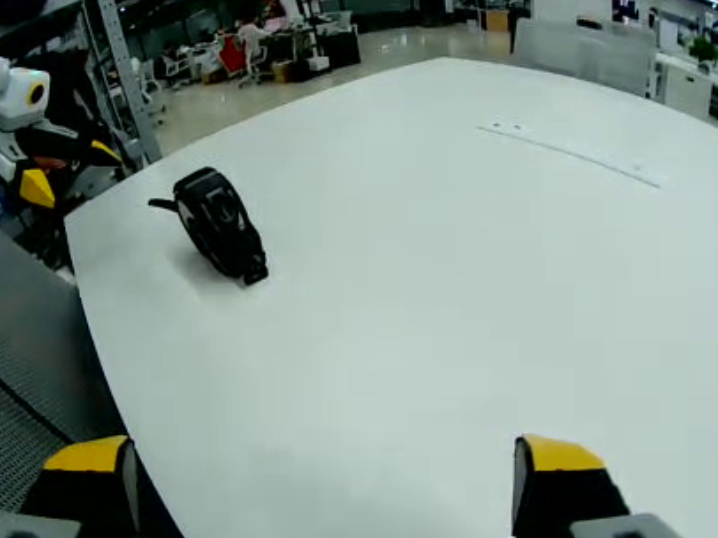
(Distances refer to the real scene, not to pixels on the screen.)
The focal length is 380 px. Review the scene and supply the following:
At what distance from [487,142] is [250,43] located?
16.143ft

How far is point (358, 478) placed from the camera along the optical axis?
178 millimetres

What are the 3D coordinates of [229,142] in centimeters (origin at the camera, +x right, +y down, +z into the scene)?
(-23.1, -22.9, 61.8)

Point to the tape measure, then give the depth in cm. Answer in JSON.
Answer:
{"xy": [221, 223], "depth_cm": 29.2}

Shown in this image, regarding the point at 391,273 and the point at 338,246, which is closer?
the point at 391,273

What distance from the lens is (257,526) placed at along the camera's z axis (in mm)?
158

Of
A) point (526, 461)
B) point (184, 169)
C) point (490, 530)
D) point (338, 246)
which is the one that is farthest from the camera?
point (184, 169)

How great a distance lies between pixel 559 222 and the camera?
0.33 meters

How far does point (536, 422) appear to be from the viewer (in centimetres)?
18.9

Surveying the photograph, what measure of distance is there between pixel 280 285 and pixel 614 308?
27.3 centimetres

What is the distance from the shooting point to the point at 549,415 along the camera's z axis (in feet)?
0.62

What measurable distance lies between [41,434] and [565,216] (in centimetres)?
46.6

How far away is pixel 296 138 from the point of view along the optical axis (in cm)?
57.6

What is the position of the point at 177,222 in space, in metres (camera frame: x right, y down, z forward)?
(-0.220, -0.057, 0.416)

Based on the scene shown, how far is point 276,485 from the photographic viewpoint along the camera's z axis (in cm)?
17.7

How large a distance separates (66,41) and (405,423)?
1926mm

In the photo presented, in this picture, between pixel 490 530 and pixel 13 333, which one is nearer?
pixel 490 530

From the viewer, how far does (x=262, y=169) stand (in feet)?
1.64
